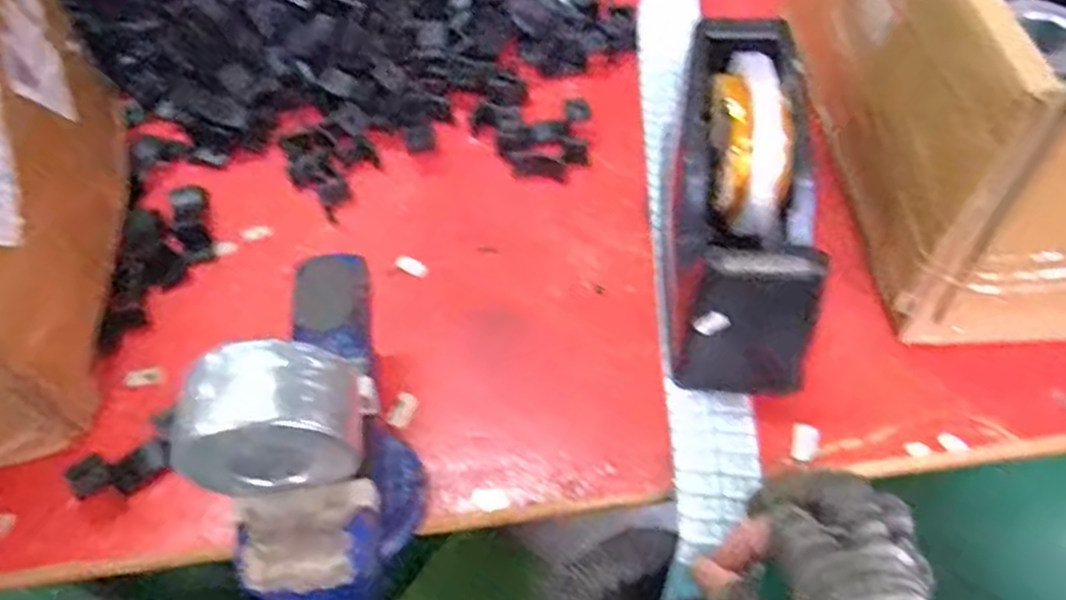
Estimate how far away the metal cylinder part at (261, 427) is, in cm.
28.9
